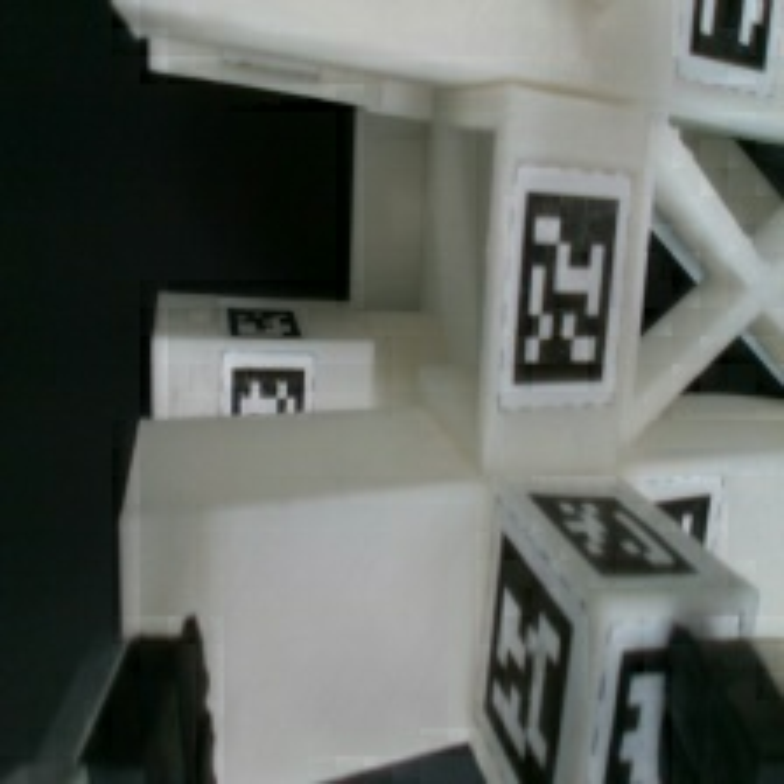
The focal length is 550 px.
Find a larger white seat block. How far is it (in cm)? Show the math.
Location: (330, 568)
Opposite edges: (124, 596), (477, 596)
Apparent size = 477 − 124 = 353 px
Physical size ≈ 5.9 cm
Depth = focal length × physical size ÷ apparent size = 550 × 5.9 ÷ 353 = 9.2 cm
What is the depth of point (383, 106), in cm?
16.5
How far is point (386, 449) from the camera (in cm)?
10.9
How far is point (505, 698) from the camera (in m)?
0.096
